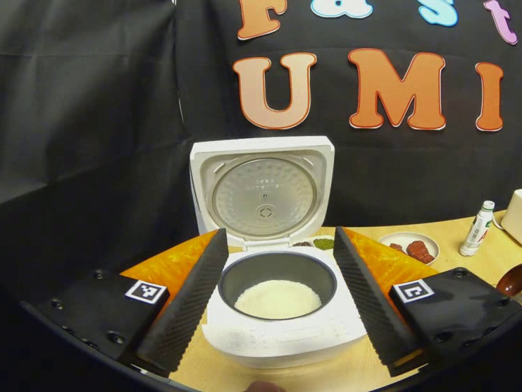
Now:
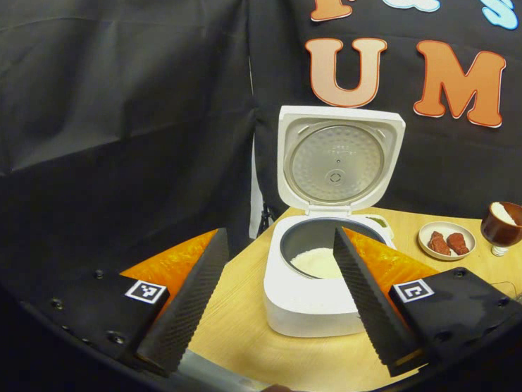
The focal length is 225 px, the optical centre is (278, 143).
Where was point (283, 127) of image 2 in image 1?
[196, 167]
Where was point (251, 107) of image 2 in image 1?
[183, 137]
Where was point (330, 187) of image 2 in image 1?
[263, 222]
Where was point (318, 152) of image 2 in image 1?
[240, 189]
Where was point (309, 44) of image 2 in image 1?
[237, 65]
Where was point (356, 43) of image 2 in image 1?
[284, 59]
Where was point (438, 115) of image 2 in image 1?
[376, 125]
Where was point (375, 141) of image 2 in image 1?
[302, 170]
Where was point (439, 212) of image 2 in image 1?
[394, 223]
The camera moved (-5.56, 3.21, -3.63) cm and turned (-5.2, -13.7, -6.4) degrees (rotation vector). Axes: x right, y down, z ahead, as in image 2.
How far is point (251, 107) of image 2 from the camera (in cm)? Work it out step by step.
Same point in image 1: (183, 137)
Lens distortion: too large to triangulate
Estimated depth ≈ 107.9 cm
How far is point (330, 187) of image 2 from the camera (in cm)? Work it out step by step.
Same point in image 1: (263, 222)
Lens distortion: too large to triangulate
Estimated depth ≈ 44.8 cm
